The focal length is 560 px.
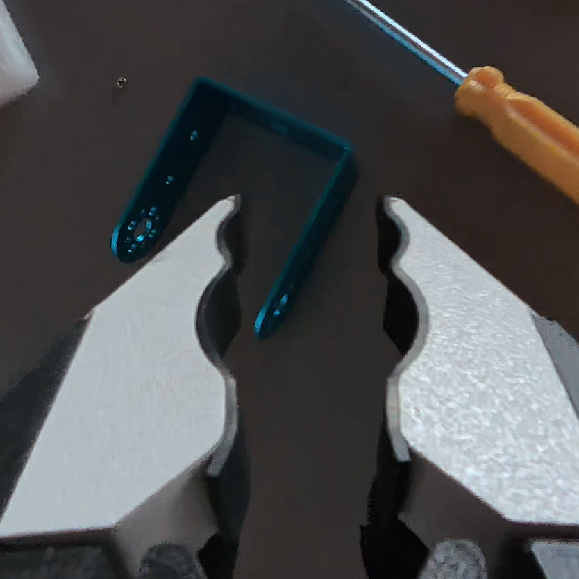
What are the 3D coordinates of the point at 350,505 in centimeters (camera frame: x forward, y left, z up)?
(17.6, -2.0, -6.6)

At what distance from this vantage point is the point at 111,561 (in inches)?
2.61

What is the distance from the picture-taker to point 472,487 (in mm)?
68

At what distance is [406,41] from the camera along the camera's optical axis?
0.18m

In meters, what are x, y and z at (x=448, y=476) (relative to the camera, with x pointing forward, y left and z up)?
(0.069, -0.020, -0.023)

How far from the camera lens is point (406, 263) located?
0.10 m

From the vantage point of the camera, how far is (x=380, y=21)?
0.18 meters

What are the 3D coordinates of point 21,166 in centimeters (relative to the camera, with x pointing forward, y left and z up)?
(21.4, 10.0, 4.7)

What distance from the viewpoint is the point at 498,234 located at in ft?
0.56

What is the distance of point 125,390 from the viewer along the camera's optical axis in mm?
83

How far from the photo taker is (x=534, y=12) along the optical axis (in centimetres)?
17.5

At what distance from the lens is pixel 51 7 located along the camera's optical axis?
8.58 inches
